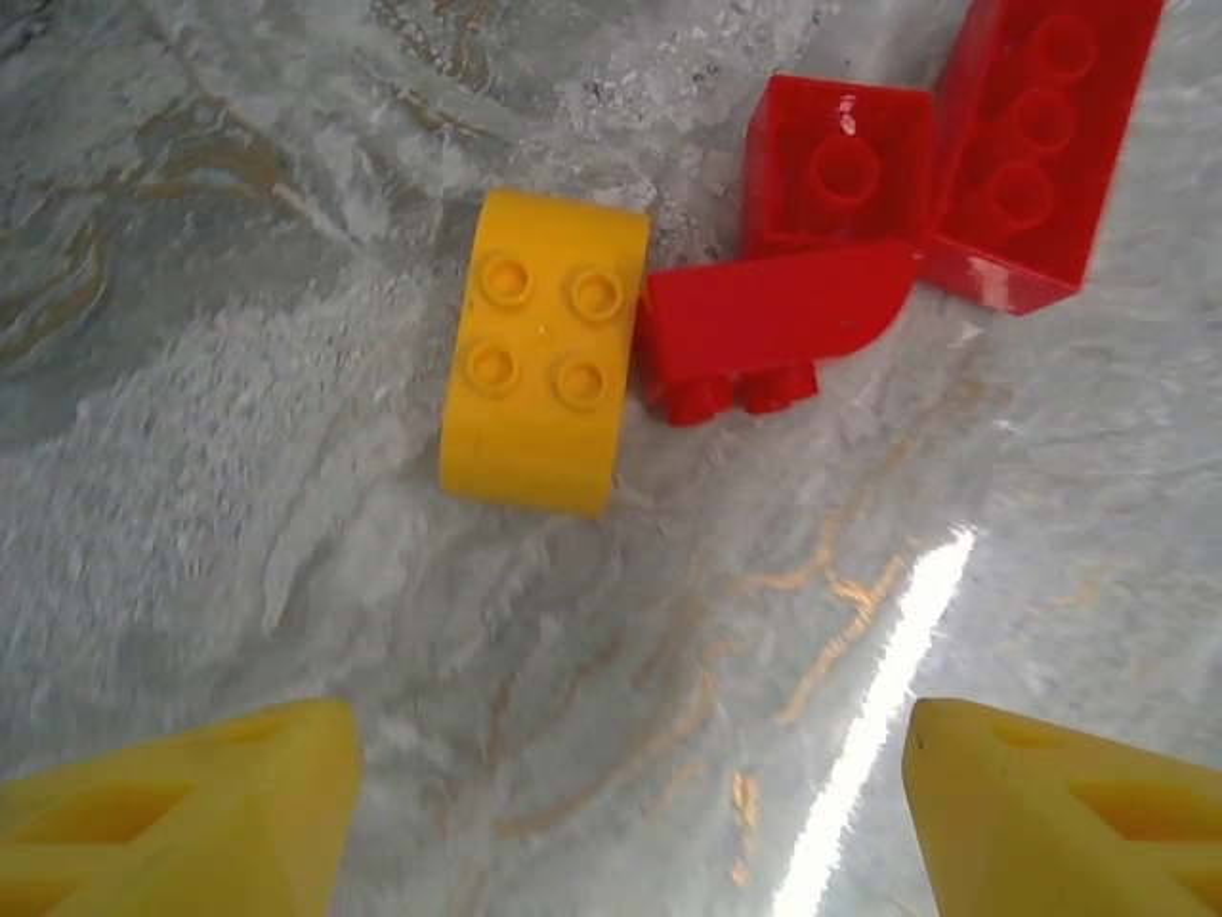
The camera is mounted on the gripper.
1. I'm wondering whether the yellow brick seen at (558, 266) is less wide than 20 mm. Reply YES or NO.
NO
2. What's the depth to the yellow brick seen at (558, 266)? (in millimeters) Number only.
137
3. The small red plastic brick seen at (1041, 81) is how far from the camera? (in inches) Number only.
5.7
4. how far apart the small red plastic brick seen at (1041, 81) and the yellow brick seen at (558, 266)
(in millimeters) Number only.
102
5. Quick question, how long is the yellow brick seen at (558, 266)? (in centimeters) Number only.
5.9
